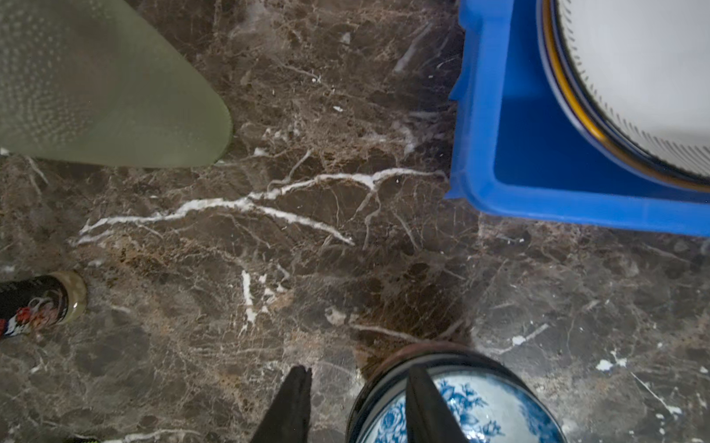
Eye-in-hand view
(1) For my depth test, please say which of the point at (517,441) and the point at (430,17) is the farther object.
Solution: The point at (430,17).
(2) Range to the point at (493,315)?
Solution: 8.8 inches.
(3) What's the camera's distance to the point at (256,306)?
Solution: 9.4 inches.
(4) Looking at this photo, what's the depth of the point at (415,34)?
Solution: 8.7 inches.
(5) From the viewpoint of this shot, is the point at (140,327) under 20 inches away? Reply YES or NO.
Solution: YES.
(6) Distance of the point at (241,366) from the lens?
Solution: 9.5 inches.
